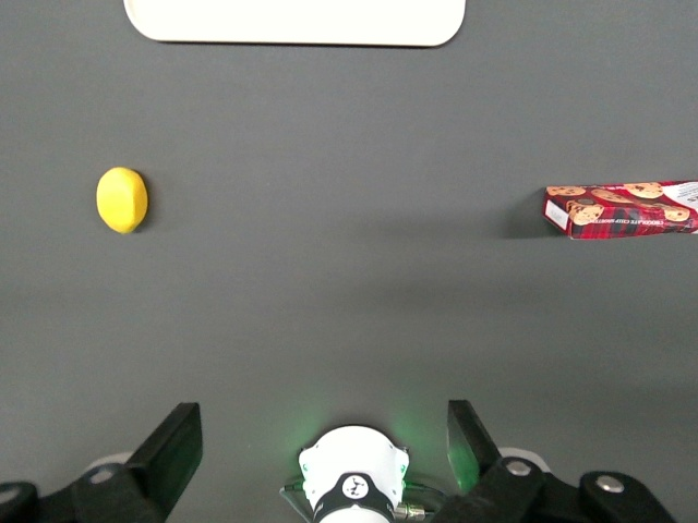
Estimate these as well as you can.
Tell me how far into the scene the spot at pixel [411, 193] sits, measured from the camera. (in centimeters) No need to be exact. Answer in JSON. Answer: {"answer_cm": 56}
what is distance of the spot at pixel [371, 234] to the camera
(in centimeters) No need to be exact. Answer in JSON. Answer: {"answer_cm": 58}
Work out how far the spot at pixel [480, 337] is from the camera's viewpoint. (in centimeters) No need to be exact. Answer in JSON. Answer: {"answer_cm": 64}
Tell me the distance between the camera and the spot at pixel [525, 183]. (in centimeters) No need to be exact. Answer in JSON. Answer: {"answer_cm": 56}
Is the spot at pixel [452, 195] nearer than 30 centimeters to the camera or not? Answer in JSON. Answer: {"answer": false}
please estimate depth for the spot at pixel [323, 109]
(in centimeters) No need to be exact. Answer in JSON. Answer: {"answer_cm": 52}
Tell me how far it is between the spot at pixel [371, 234] and the spot at pixel [525, 183]. (in centimeters) No need to be exact. Answer in JSON. Answer: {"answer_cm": 21}
